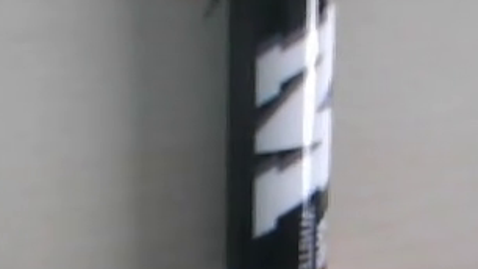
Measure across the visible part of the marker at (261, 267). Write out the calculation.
Physical span ~ 1.3 cm
Edge pixels: (227, 267), (324, 267)
Apparent span = 324 - 227 = 97 px
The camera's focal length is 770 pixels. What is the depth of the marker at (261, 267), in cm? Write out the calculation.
Depth = focal length * physical span / apparent span = 770 * 1.3 / 97 = 10.3 cm
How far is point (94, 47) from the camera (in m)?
0.107
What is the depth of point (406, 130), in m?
0.115
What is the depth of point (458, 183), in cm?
11.8
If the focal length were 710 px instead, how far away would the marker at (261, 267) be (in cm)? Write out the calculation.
Depth = focal length * physical span / apparent span = 710 * 1.3 / 97 = 9.5 cm
